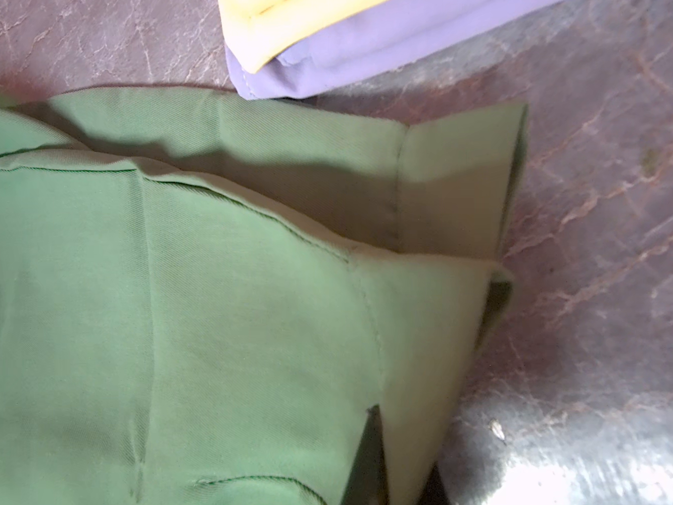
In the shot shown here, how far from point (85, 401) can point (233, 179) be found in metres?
0.133

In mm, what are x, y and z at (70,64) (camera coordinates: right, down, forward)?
(-176, -119, 254)

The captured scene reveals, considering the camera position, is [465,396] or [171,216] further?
[171,216]

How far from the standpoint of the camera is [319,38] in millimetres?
120

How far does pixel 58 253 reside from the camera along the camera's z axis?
0.234 m

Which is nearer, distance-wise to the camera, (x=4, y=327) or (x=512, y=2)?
(x=512, y=2)

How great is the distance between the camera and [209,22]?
0.614 feet

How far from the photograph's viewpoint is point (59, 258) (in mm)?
233

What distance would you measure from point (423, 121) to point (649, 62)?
0.244 ft

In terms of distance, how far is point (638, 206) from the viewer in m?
0.094

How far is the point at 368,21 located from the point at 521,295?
10.3 cm

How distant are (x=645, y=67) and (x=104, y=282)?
25.7 cm

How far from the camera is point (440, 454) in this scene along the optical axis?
0.130 meters

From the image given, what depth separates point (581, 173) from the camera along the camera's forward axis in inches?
4.01

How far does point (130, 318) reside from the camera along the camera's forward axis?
18.7cm

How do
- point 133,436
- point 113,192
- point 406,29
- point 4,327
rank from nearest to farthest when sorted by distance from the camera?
point 406,29 → point 133,436 → point 113,192 → point 4,327

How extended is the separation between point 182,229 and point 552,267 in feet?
0.531

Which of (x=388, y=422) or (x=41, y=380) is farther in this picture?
(x=41, y=380)

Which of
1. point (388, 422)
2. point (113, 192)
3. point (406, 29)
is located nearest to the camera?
point (388, 422)

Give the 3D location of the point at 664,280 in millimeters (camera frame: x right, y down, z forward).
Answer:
(102, 8, 91)

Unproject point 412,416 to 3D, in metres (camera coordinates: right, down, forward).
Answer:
(0.019, 0.037, 0.083)

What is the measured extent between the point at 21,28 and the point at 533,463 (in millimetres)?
418

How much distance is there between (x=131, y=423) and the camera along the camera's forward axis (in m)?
0.173
